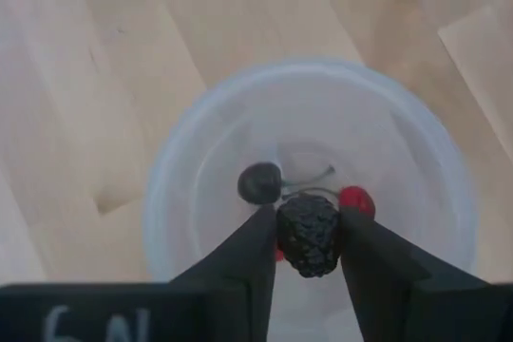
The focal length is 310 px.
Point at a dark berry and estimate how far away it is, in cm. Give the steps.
Pixel: (307, 214)
Edge pixels: (308, 194), (308, 276)
Span in pixels = 276 - 194 = 82 px
True span ≈ 2.7 cm
Depth = focal length * true span / span in pixels = 310 * 2.7 / 82 = 10.2 cm
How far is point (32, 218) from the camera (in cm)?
19.3
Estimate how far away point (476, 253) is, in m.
0.173
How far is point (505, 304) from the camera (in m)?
0.037
